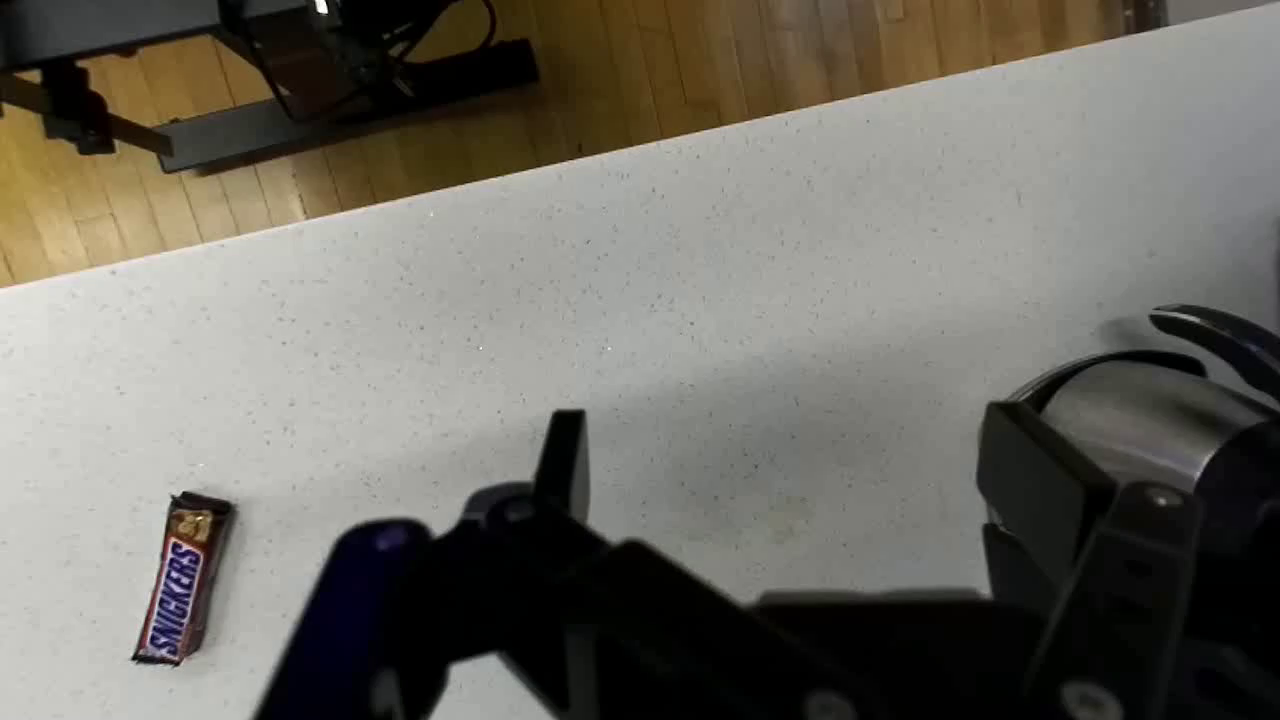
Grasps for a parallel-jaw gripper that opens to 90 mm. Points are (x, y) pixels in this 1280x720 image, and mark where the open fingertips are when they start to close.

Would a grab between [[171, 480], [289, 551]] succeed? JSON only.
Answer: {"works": false, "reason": "off_balance"}

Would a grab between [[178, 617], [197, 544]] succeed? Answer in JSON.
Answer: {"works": false, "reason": "too_narrow"}

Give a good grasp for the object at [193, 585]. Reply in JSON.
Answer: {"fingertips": [[147, 568], [231, 583]]}

